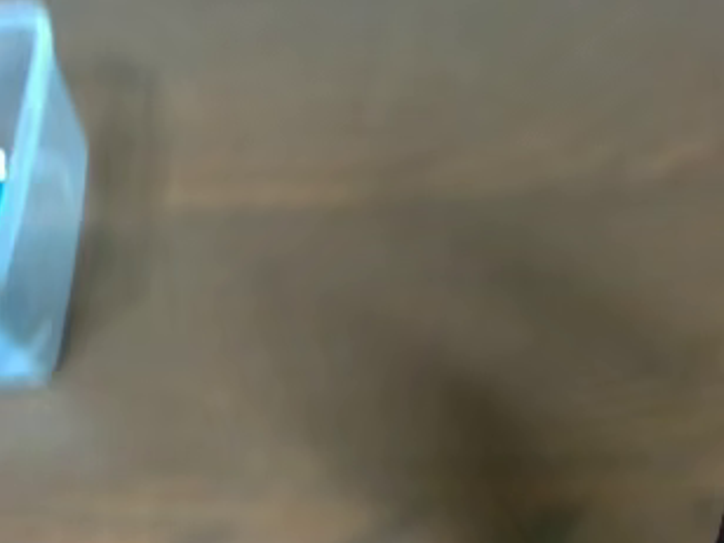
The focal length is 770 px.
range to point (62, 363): 392 mm
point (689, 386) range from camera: 370 mm
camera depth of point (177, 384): 383 mm
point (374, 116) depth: 478 mm
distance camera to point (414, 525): 340 mm
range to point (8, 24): 389 mm
